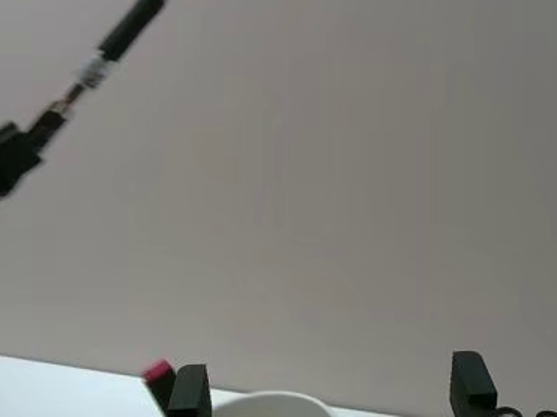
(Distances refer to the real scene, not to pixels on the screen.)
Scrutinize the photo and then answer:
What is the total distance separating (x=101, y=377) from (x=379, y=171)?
37.8cm

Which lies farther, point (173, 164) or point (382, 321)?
point (173, 164)

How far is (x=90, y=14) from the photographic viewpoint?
47.8 cm

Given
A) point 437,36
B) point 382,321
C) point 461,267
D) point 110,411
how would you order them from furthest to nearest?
point 110,411, point 382,321, point 461,267, point 437,36

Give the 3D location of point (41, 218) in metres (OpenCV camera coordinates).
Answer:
(-0.236, 0.010, 0.605)

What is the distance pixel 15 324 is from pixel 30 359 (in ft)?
0.15

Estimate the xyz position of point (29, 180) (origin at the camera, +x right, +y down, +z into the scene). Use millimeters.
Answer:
(-243, -27, 593)

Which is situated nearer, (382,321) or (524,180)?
(524,180)

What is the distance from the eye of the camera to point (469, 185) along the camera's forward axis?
1.214ft

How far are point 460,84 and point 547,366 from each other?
0.649ft

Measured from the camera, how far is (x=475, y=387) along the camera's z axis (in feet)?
0.48

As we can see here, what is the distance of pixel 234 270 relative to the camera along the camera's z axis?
0.50m

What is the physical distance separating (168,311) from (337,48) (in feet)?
0.99

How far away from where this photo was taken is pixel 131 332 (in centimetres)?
59.6

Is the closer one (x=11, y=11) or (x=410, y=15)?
(x=410, y=15)

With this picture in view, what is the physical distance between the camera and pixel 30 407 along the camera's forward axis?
1.923 feet

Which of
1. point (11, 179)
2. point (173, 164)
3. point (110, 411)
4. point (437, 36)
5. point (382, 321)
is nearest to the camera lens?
point (11, 179)

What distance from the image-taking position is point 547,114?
1.085 feet

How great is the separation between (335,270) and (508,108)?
17.7 cm

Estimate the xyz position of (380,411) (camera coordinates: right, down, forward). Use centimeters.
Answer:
(8.3, 16.4, 47.3)

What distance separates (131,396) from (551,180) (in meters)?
0.43

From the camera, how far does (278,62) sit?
16.12 inches

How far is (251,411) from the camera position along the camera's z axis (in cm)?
31.5
